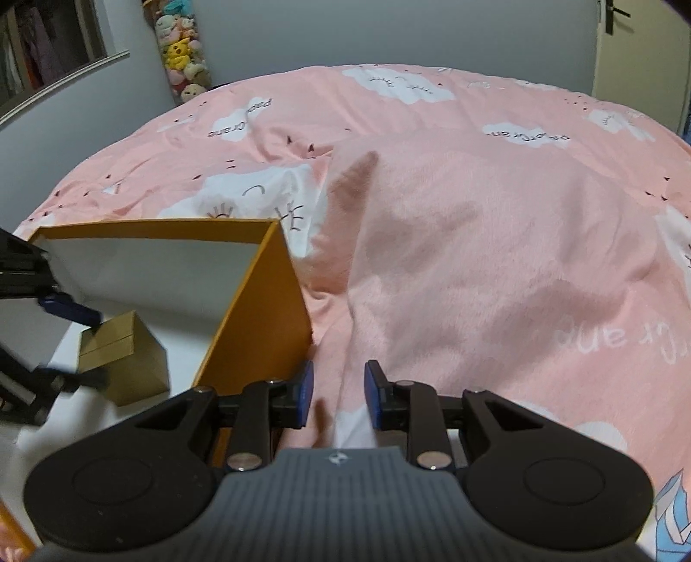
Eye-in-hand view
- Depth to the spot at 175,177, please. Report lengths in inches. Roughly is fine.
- 17 inches.
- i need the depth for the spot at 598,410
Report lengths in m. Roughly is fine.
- 0.10 meters.
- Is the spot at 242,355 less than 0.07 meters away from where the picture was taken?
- No.
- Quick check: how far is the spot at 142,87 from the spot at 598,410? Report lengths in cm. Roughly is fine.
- 225 centimeters.
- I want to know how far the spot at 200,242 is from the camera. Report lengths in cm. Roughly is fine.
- 19 centimeters.
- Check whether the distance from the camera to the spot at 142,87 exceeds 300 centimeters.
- No.
